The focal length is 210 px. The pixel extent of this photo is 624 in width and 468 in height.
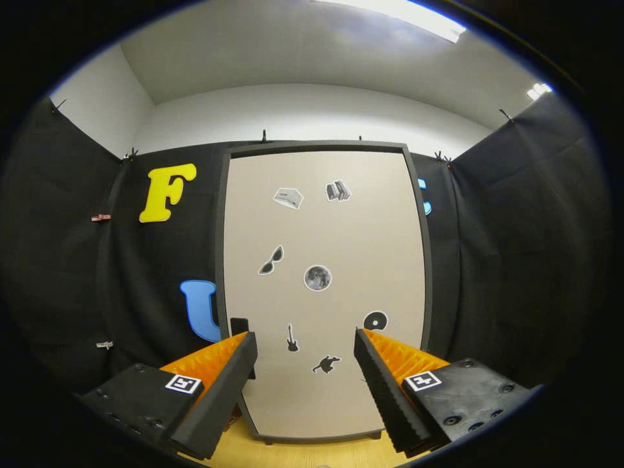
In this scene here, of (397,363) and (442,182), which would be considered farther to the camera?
(442,182)

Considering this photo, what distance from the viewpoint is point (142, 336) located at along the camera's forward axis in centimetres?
73.7

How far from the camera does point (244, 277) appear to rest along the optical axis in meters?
0.341

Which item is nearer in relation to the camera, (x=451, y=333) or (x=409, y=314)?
(x=409, y=314)

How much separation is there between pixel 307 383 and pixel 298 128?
144.1cm

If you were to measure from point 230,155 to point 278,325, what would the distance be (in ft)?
1.304

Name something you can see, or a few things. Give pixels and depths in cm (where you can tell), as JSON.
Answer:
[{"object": "guitar", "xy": [290, 341], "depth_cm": 31.1}, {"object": "wooden worktop", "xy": [306, 455]}, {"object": "small dark handle", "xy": [238, 327], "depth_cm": 31.6}, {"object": "cabinet", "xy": [323, 285], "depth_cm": 33.6}]

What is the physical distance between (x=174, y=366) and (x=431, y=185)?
1.335 meters

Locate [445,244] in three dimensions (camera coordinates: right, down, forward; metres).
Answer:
(0.728, 0.059, 0.998)

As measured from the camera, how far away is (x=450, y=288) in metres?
0.925

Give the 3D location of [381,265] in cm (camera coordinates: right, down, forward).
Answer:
(11.7, 6.0, 34.3)

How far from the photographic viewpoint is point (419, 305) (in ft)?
1.057

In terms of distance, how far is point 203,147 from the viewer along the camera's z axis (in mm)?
964

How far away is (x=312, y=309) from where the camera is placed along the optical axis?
0.326 m

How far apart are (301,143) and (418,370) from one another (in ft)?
1.458

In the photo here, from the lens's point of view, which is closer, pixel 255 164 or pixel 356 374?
pixel 356 374

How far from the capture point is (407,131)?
1.301 metres

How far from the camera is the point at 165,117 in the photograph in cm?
120.4
